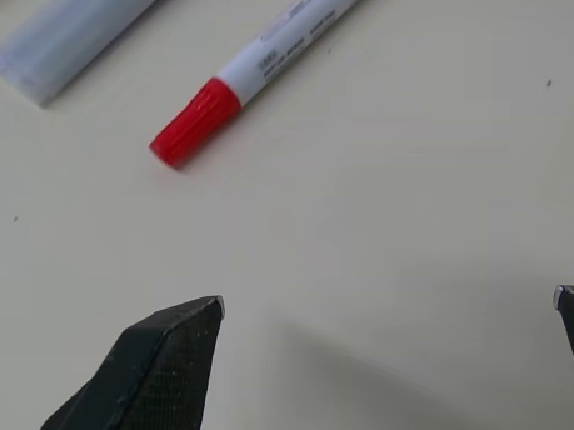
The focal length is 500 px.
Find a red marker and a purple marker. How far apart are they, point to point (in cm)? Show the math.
Red marker: at (278, 51), depth ≈ 16.7 cm
Purple marker: at (93, 14), depth ≈ 18.0 cm
Offset in the image plane ≈ 7.3 cm
Depth offset = 18.0 - 16.7 = 1.3 cm
Total distance = √(offset in the image plane² + depth offset²) = √(7.3² + 1.3²) = 7.4 cm
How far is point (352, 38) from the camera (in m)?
0.178
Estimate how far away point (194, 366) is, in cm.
8.6
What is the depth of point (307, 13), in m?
0.170
